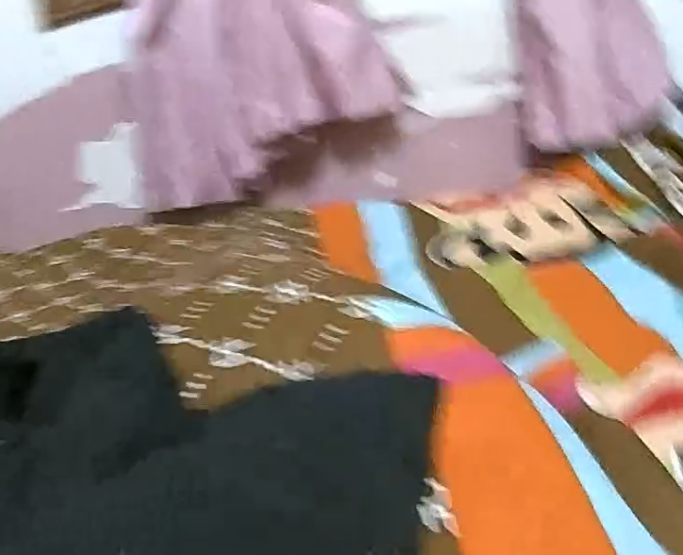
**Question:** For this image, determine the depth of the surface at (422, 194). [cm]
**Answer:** It's 113.0 cm away.

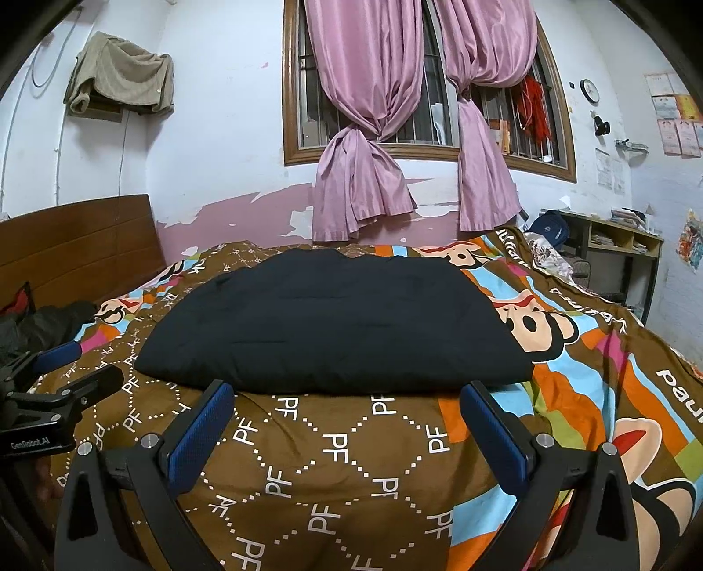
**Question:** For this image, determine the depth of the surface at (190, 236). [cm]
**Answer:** It's 133.2 cm away.

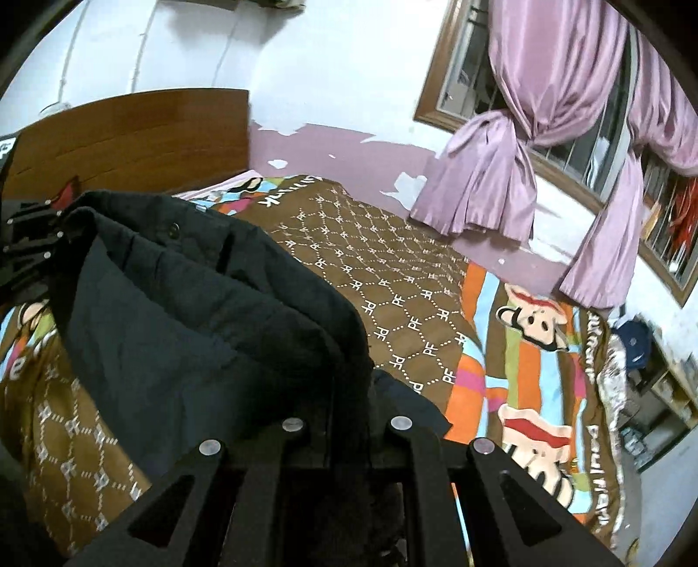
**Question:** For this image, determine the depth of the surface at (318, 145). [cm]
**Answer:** It's 111.7 cm away.

